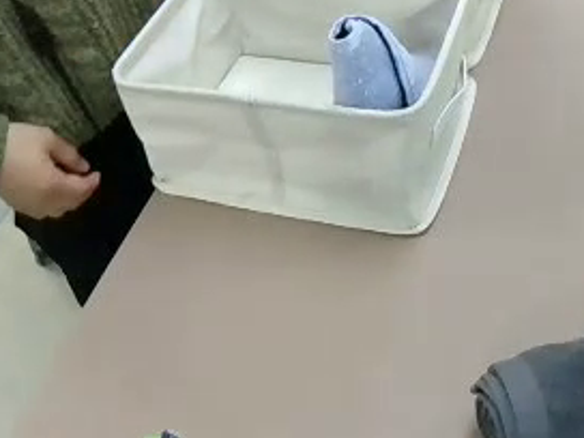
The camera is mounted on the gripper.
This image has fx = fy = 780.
Question: Identify the one closer to the camera: point 312,385 or point 578,95.
Answer: Point 312,385

Question: For this image, determine the depth of point 183,65. Round it.
Answer: 76 cm

Question: depth of point 185,200
Round it.
Answer: 73 cm

Question: what is distance of point 312,132 to the camera
Round it.
Answer: 61 cm

Question: In terms of distance from the camera, does point 179,74 exceed point 567,398?
Answer: Yes

Question: Could you tell me how far apart point 312,132 and point 567,398 really are? Round it.
Answer: 28 cm

Question: How distant is point 578,95 from point 312,385? Round it.
Answer: 40 cm

